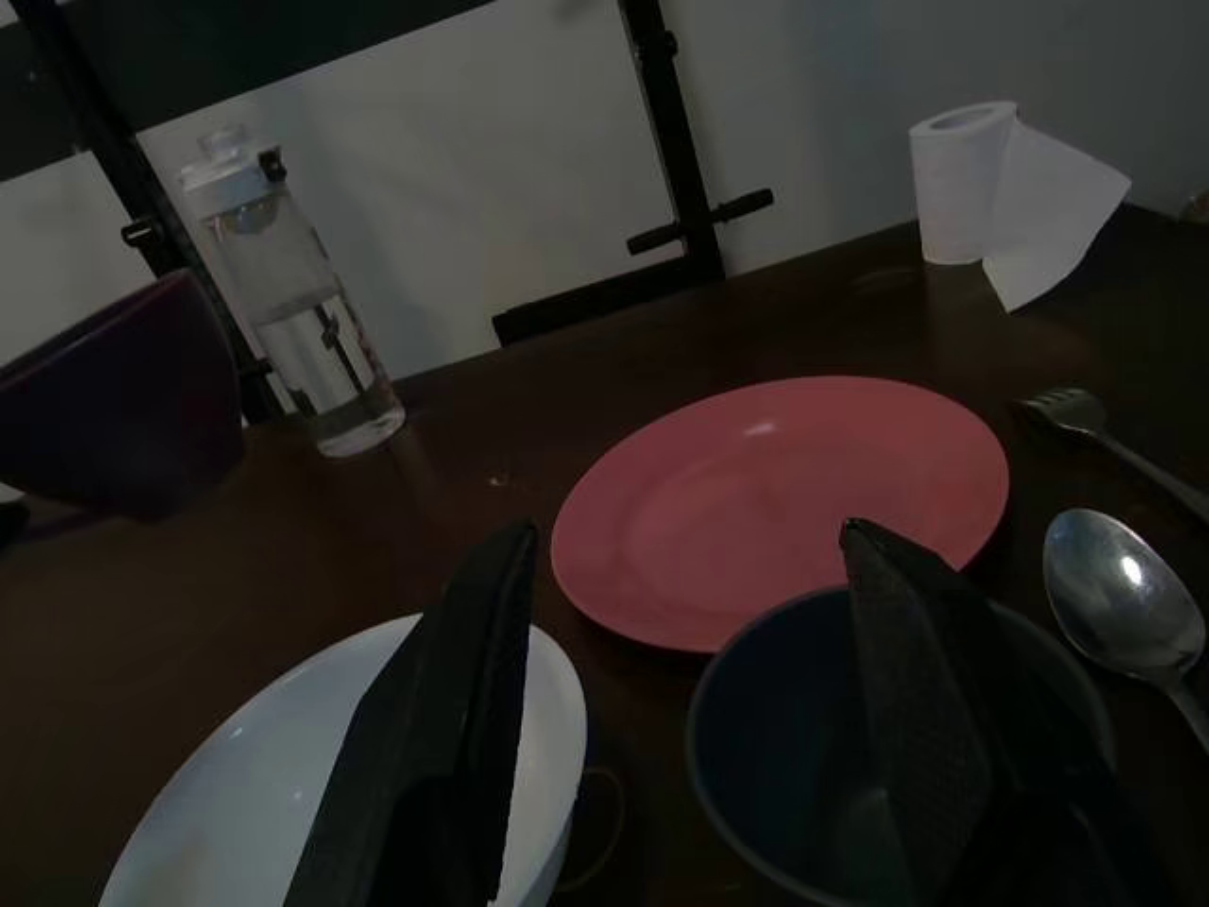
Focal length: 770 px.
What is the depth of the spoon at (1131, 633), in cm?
23.2
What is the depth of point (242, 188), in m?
0.499
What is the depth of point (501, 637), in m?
0.078
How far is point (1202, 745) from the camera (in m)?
0.199
